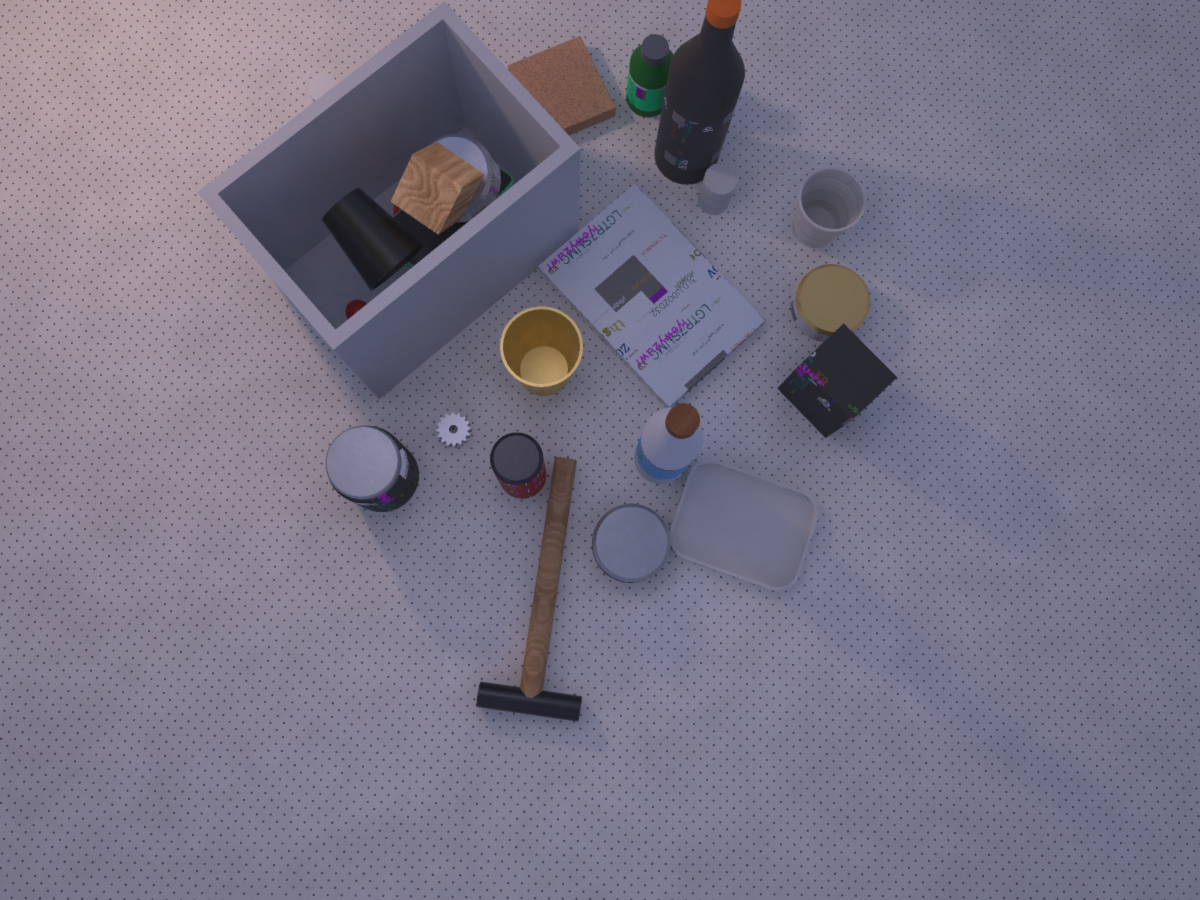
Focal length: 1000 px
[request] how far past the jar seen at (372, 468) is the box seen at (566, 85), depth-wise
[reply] Approx. 173 mm
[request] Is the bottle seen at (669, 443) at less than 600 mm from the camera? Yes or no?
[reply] No
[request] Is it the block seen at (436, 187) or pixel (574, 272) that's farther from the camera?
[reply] Pixel (574, 272)
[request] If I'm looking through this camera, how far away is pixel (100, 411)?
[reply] Approx. 1114 mm
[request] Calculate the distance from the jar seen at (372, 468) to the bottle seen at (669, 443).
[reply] Approx. 299 mm
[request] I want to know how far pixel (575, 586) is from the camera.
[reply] Approx. 1099 mm
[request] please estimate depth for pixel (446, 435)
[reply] Approx. 1106 mm
